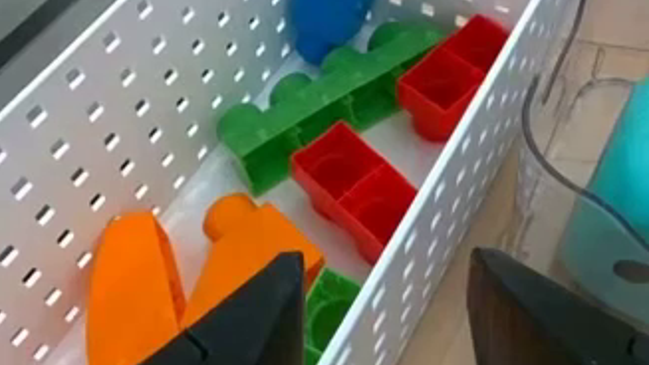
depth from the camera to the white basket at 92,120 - 25.3 centimeters
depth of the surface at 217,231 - 29.0 centimeters
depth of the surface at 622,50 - 36.8 centimeters
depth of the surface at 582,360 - 6.7 centimeters
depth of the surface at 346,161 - 29.3 centimeters
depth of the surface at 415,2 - 35.1 centimeters
